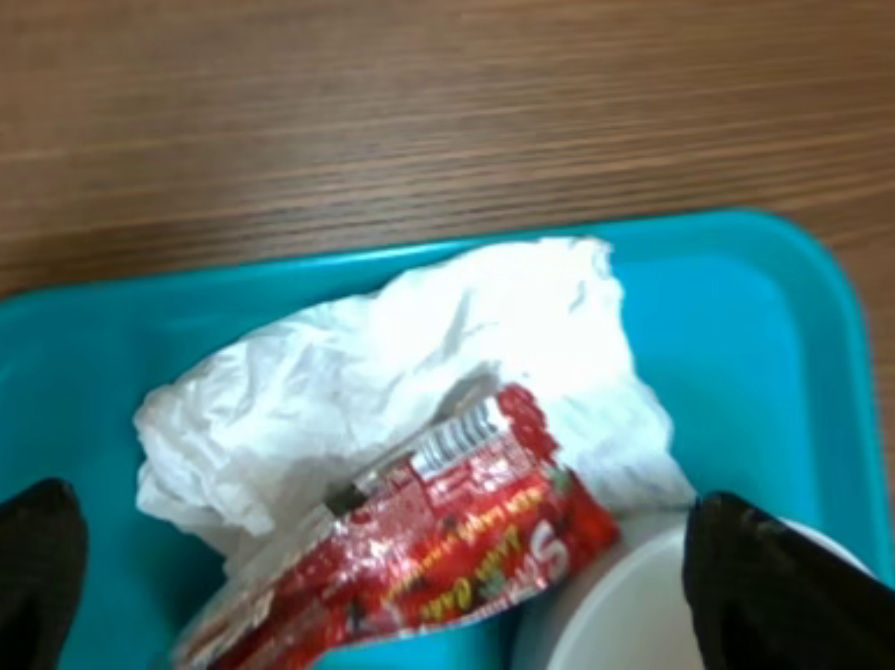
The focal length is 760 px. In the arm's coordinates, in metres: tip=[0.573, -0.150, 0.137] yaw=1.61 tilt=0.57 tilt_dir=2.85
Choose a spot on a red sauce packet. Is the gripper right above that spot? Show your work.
Red sauce packet: pixel (462, 527)
Going straight down, the gripper lands at: (299, 405)
Offset right in the image ≈ 0.047 m
Offset up in the image ≈ -0.034 m
Image right, in the arm's axes = (cos(yaw), sin(yaw)) = (cos(1.61), sin(1.61)) = (-0.039, 0.999)
Image up, in the arm's axes = (-sin(yaw), cos(yaw)) = (-0.999, -0.039)
Move = offset right · image right + offset up · image up = 0.047 · (-0.039, 0.999) + (-0.034) · (-0.999, -0.039) = (0.032, 0.048) m
Target = tip + move = (0.573, -0.150) + (0.032, 0.048) = (0.605, -0.102) m
Length of the move = √(0.032² + 0.048²) = 0.058 m
Lined up (within 0.02 m)? 0.058 ≥ 0.02, so no
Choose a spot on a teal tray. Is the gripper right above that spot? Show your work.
Teal tray: pixel (745, 330)
Going straight down, the gripper lands at: (299, 405)
Offset right in the image ≈ 0.155 m
Offset up in the image ≈ 0.022 m
Image right, in the arm's axes = (cos(yaw), sin(yaw)) = (cos(1.61), sin(1.61)) = (-0.039, 0.999)
Image up, in the arm's axes = (-sin(yaw), cos(yaw)) = (-0.999, -0.039)
Move = offset right · image right + offset up · image up = 0.155 · (-0.039, 0.999) + 0.022 · (-0.999, -0.039) = (-0.028, 0.154) m
Target = tip + move = (0.573, -0.150) + (-0.028, 0.154) = (0.545, 0.004) m
Length of the move = √((-0.028)² + 0.154²) = 0.157 m
Lined up (within 0.02 m)? 0.157 ≥ 0.02, so no
